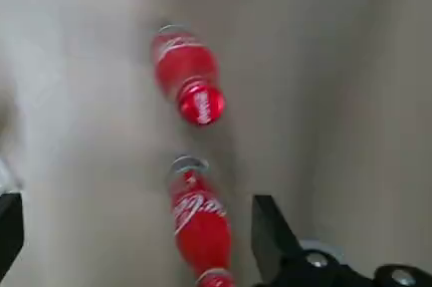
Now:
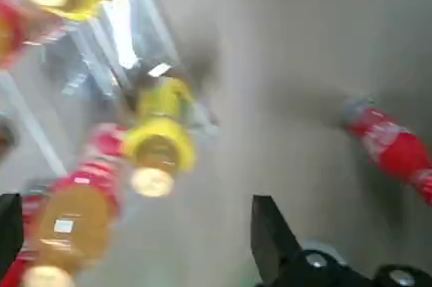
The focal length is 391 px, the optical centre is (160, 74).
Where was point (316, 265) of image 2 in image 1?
on the gripper
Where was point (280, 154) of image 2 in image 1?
[99, 220]
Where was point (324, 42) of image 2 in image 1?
[138, 94]
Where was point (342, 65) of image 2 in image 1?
[160, 120]
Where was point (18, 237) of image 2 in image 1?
on the gripper
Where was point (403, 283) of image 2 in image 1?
on the gripper
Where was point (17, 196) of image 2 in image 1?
on the gripper
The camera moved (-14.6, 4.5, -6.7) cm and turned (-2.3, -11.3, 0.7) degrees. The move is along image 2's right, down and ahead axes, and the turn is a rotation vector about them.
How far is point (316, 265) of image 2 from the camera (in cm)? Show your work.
Match in image 1: it moves with the camera, so can't triangulate
Estimated depth ≈ 9.3 cm
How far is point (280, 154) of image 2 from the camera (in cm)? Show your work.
Match in image 1: (99, 220)
Lens distortion: small
With the camera's turn undone = (99, 220) rotated by (2.3, 11.3, -0.7) degrees = (179, 201)
Shift in x = 179 - 280 = -101 px
Pixels from centre = 179 - 160 = 19 px
Depth = (focal length * move right - pixels from centre * move ahead) / shift = (391 * (-14.6) - 19 * (-6.7)) / (-101) = (-5708.6 - (-127.3)) / (-101) = -5581.3 / (-101) = 55.3 cm
